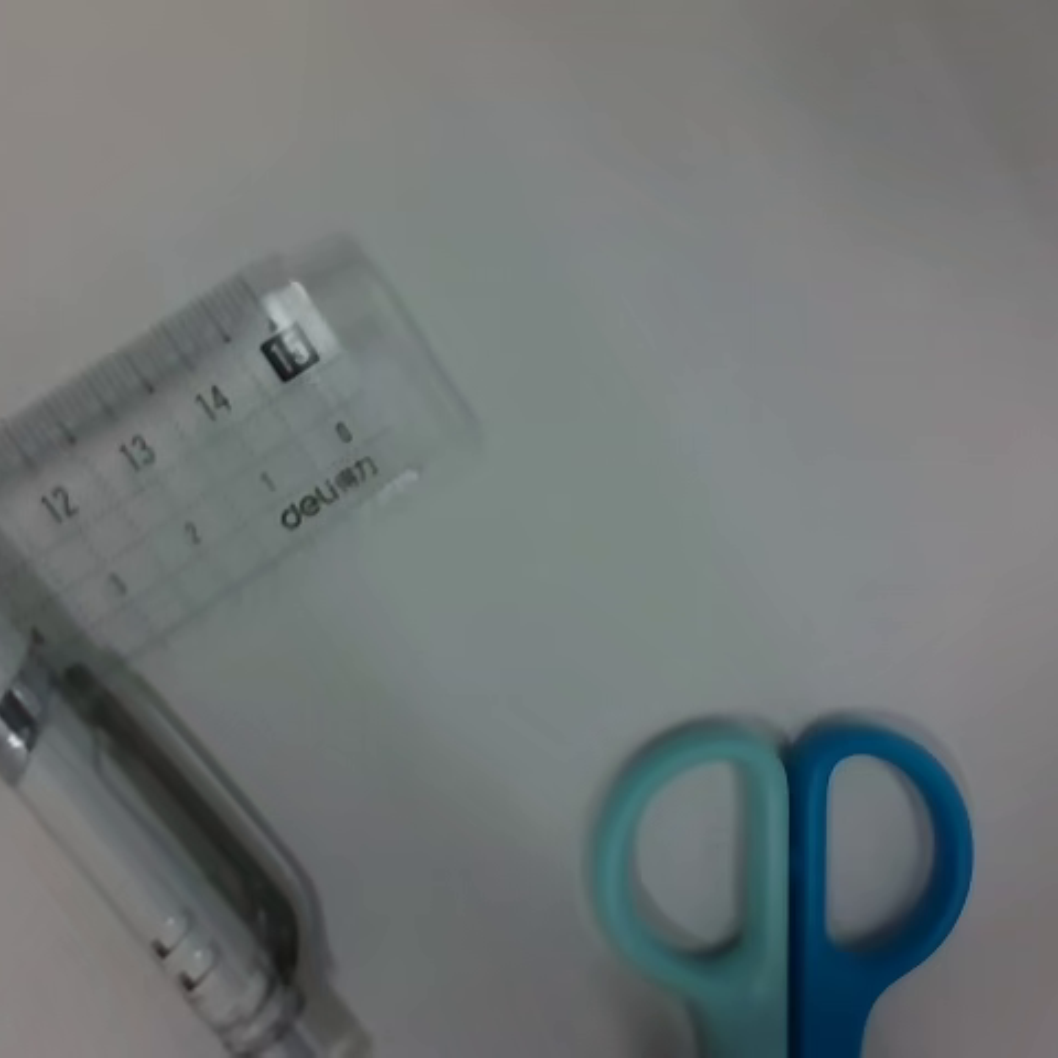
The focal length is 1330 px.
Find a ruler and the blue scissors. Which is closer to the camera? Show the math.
Ruler: at (285, 402), depth ~ 14.9 cm
Blue scissors: at (785, 992), depth ~ 17.9 cm
Depths: 14.9 < 17.9
Closer: ruler
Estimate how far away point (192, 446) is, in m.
0.148
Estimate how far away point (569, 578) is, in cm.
17.3
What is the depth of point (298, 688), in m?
0.165
